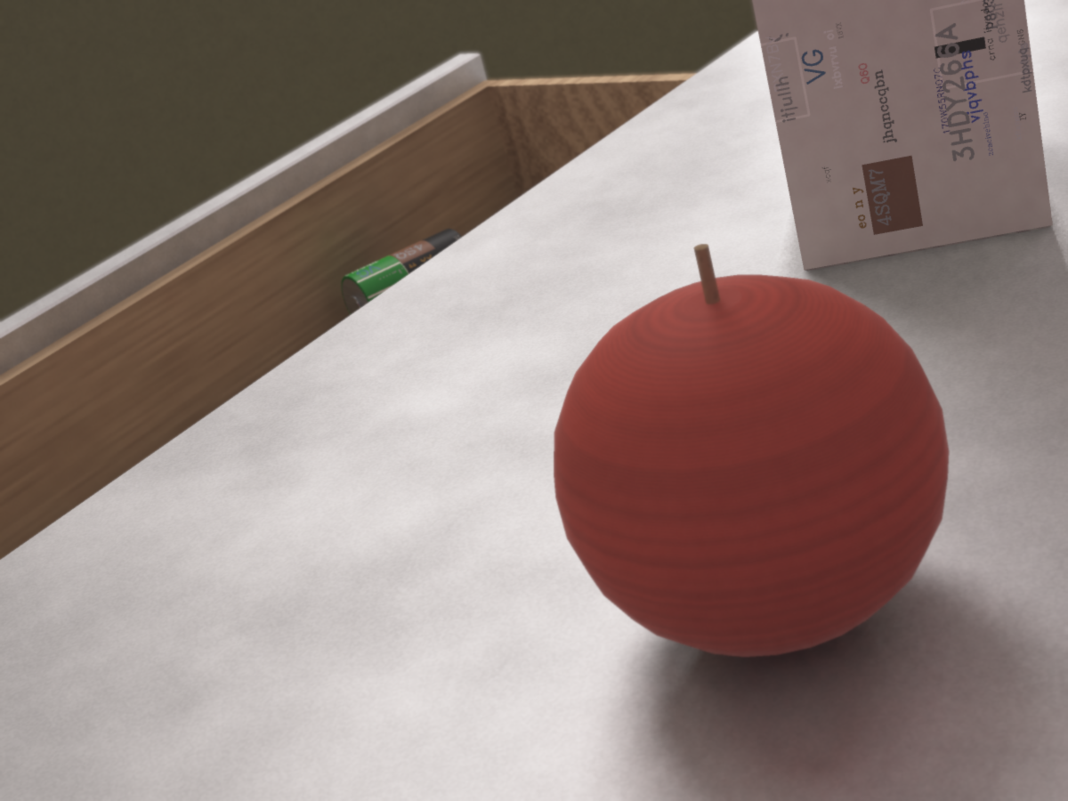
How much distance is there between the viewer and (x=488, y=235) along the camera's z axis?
0.55 meters

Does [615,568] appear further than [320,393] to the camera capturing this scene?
No

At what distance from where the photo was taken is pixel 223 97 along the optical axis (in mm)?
3440

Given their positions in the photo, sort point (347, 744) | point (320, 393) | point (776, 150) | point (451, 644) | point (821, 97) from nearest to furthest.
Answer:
point (347, 744), point (451, 644), point (821, 97), point (320, 393), point (776, 150)

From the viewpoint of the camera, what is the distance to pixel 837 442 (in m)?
0.28

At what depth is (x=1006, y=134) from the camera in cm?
44.3

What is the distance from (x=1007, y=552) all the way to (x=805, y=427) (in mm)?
68

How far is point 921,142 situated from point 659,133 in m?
0.16

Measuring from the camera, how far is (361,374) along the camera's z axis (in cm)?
47.7

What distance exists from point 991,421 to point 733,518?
0.366 ft

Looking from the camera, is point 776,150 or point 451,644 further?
point 776,150

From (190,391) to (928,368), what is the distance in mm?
352

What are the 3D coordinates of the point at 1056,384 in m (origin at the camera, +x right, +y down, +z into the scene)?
(0.112, -0.004, 0.381)

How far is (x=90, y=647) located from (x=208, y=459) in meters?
0.08

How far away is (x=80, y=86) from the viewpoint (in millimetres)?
3377

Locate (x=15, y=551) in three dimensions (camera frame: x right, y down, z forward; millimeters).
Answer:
(-126, 37, 432)

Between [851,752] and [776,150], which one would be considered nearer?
[851,752]

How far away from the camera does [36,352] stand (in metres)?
0.63

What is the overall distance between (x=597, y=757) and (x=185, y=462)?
185 millimetres

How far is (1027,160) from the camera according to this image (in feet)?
1.46

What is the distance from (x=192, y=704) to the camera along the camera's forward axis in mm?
351

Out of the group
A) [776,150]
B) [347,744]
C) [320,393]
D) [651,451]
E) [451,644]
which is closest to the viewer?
[651,451]

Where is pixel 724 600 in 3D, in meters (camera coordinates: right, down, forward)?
(0.031, 0.033, 0.291)
